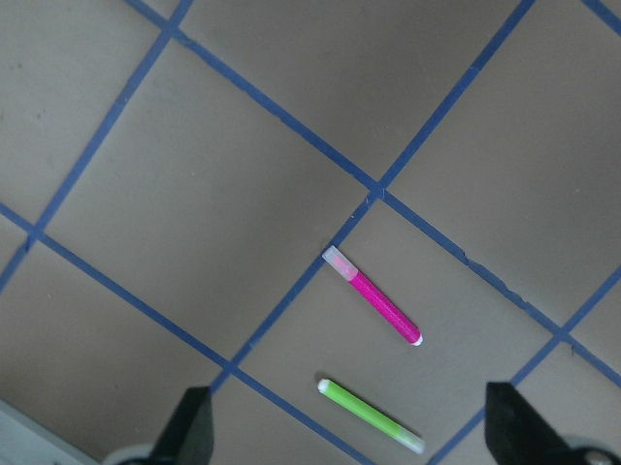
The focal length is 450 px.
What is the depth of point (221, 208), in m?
0.438
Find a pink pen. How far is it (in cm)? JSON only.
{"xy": [361, 283], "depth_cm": 43.9}
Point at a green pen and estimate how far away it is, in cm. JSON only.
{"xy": [328, 387], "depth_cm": 46.5}
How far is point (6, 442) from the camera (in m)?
0.489
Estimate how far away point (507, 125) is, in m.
0.414
